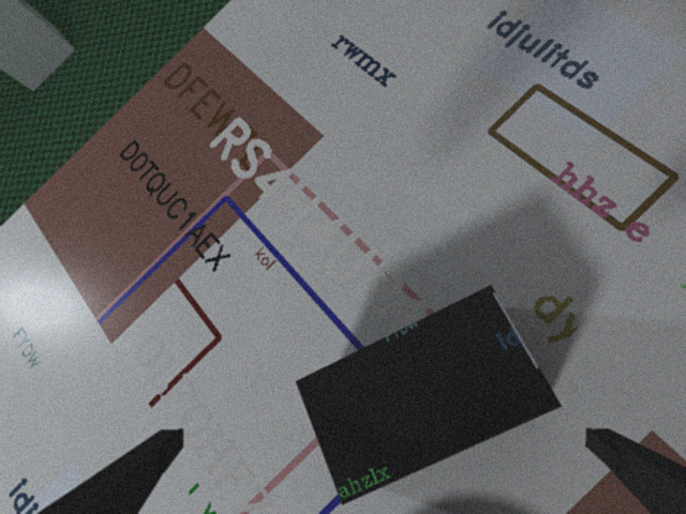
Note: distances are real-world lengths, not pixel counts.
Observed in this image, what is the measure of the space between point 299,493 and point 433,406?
93 millimetres

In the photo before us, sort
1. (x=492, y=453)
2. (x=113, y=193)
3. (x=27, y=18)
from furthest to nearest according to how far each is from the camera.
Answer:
1. (x=27, y=18)
2. (x=113, y=193)
3. (x=492, y=453)

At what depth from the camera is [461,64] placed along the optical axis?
26.5 cm

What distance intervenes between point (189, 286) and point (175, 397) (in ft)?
0.202

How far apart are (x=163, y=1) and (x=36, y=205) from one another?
66.46 inches

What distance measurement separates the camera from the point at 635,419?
0.648ft

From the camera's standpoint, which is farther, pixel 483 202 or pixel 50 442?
pixel 50 442

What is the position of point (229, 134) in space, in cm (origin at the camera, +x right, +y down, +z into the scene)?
(-7.0, -7.6, 29.6)

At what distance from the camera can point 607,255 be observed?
0.218 m

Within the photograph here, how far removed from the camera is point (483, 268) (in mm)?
231

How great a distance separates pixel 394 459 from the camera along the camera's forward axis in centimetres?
17.4

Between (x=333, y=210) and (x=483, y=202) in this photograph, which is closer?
(x=483, y=202)

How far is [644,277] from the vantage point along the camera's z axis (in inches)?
8.31

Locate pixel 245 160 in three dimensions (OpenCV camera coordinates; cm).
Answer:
(-5.8, -5.8, 28.8)

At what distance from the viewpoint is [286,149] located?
282 mm

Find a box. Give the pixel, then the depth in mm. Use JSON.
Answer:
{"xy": [423, 394], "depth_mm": 178}

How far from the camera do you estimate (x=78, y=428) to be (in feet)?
0.882

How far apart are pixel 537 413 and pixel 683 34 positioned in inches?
8.06
